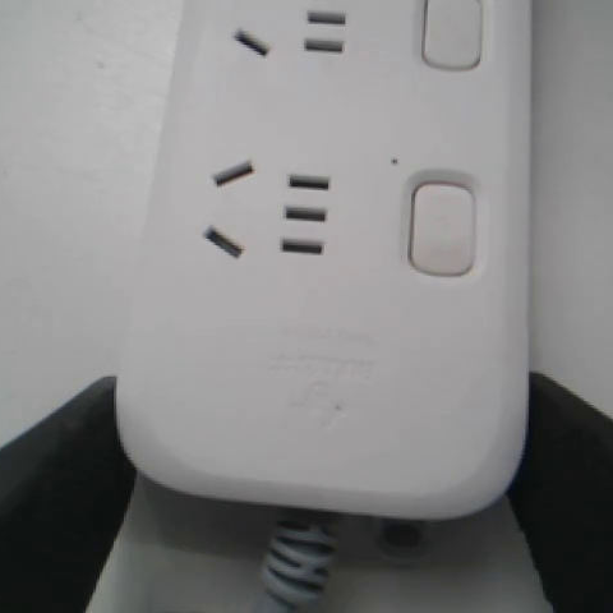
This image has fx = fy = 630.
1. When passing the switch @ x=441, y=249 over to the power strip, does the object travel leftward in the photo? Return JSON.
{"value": "yes"}
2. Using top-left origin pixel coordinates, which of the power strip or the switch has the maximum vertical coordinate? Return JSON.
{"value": "the power strip"}
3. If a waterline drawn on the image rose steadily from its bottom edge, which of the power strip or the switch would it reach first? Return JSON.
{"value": "the power strip"}
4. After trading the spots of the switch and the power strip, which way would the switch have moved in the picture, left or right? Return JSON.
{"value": "left"}
